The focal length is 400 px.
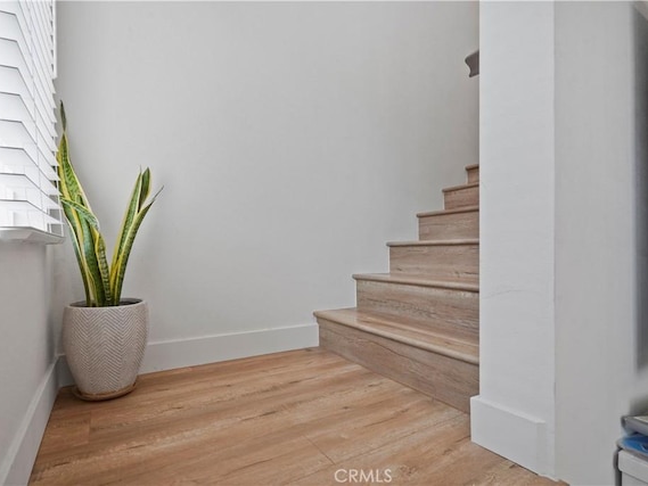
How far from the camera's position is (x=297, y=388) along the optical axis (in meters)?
1.34

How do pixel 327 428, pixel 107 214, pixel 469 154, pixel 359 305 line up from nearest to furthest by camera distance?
pixel 327 428 → pixel 107 214 → pixel 359 305 → pixel 469 154

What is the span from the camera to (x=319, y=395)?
1274 millimetres

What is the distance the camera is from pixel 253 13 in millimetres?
1766

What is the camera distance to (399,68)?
225 centimetres

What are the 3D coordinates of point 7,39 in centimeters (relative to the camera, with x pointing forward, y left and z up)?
(74, 60, 39)

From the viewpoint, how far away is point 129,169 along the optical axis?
1517 millimetres

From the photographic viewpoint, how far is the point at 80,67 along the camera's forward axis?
56.9 inches

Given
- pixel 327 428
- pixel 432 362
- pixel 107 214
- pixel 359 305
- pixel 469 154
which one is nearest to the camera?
pixel 327 428

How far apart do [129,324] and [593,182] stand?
4.33 feet

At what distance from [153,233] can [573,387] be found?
1431mm

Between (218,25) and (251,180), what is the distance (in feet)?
2.19

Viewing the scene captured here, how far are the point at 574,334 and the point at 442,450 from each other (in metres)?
0.40

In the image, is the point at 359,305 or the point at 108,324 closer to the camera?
the point at 108,324

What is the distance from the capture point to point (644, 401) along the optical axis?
3.55 feet

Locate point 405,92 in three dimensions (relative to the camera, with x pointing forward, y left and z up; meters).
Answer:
(2.27, -0.47, 0.86)

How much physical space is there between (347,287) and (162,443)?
1.18m

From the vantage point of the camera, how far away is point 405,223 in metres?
2.23

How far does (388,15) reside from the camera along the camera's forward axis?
2.22 meters

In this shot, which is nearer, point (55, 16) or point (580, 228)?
point (580, 228)

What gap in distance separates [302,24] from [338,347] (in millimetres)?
1527

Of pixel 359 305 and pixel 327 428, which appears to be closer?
pixel 327 428

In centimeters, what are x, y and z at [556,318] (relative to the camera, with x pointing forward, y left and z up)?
(81, -47, -15)
